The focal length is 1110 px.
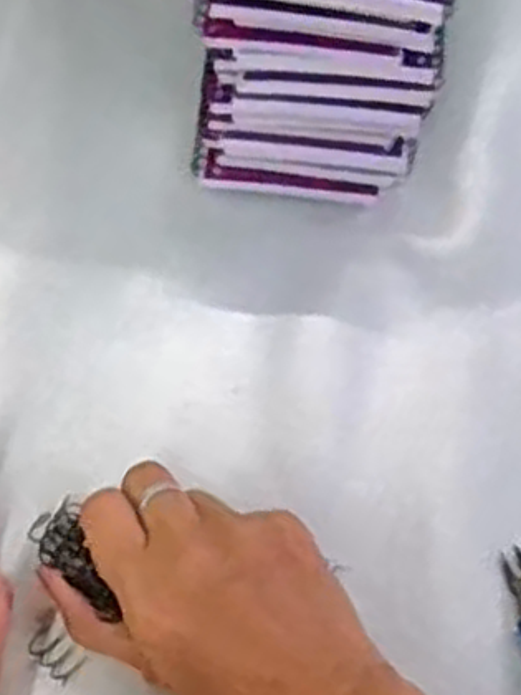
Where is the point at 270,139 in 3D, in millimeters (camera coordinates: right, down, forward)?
(4, -90, 505)

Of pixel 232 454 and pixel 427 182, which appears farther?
pixel 427 182

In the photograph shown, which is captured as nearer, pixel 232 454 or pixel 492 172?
pixel 232 454

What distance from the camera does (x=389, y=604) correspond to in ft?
1.37

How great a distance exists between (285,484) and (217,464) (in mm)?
29

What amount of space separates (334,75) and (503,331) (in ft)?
0.42

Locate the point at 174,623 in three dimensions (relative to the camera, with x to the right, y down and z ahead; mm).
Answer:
(-29, 91, 360)

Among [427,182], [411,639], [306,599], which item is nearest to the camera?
[306,599]

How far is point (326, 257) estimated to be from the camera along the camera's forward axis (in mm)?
506

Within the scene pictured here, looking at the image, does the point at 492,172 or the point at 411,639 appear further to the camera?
the point at 492,172

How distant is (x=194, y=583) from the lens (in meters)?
0.36

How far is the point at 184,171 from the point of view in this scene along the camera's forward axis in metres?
0.52

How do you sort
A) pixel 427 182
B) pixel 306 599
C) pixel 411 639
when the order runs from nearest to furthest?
1. pixel 306 599
2. pixel 411 639
3. pixel 427 182

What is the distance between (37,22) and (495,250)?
0.25 m

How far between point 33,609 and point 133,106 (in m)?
0.25

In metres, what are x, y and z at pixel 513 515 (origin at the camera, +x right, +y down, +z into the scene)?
(0.101, 0.067, 0.439)

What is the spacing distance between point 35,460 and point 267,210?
161mm

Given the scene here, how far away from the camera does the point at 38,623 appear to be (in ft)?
1.32

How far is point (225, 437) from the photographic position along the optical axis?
1.473 feet

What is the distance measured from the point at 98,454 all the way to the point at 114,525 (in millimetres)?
73

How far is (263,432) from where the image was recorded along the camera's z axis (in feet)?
1.48

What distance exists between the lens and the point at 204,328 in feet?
1.58

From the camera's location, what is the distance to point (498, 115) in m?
0.55
